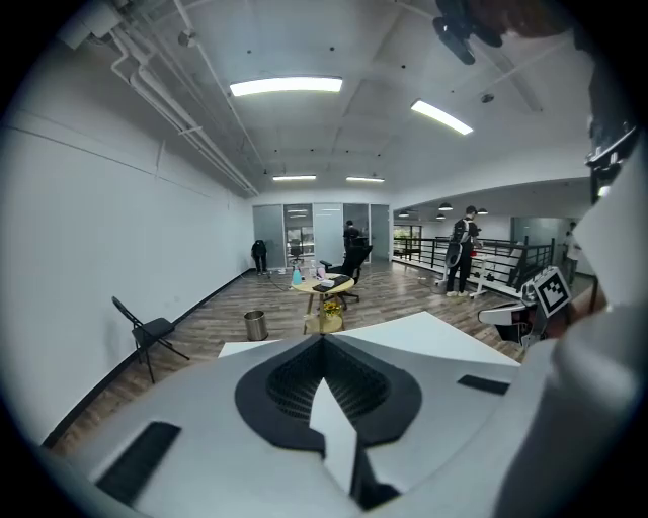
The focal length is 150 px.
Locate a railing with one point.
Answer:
[516, 274]

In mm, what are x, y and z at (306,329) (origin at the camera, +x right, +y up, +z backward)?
(-196, -863, -1773)

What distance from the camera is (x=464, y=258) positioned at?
2183mm

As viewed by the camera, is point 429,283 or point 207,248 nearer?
point 207,248

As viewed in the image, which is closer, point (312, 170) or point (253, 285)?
point (253, 285)

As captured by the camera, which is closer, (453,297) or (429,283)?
(453,297)

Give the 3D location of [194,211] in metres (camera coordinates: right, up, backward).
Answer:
(-2.380, 0.886, -2.311)

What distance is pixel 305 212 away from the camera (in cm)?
532.2

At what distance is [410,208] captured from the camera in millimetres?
4959

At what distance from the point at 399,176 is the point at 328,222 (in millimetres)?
3075

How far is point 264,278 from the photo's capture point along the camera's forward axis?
4190mm

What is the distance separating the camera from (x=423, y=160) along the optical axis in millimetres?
3485

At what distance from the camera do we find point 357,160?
450.9 cm

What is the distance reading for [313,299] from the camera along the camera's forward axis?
271.8cm

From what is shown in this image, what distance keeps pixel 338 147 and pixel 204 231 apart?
4091 millimetres

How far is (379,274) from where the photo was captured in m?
4.161

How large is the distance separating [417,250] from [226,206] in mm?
6313

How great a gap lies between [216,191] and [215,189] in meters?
0.059
